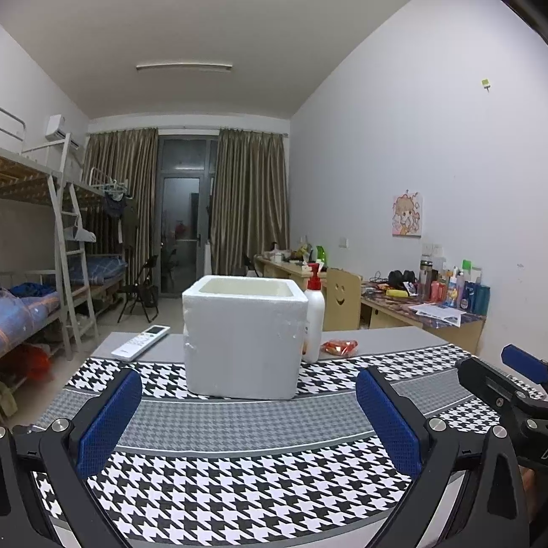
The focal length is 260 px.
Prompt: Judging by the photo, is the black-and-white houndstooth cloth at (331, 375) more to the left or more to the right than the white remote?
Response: right

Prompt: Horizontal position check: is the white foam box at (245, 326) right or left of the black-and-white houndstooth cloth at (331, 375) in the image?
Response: left

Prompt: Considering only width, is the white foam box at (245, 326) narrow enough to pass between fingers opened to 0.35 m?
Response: Yep

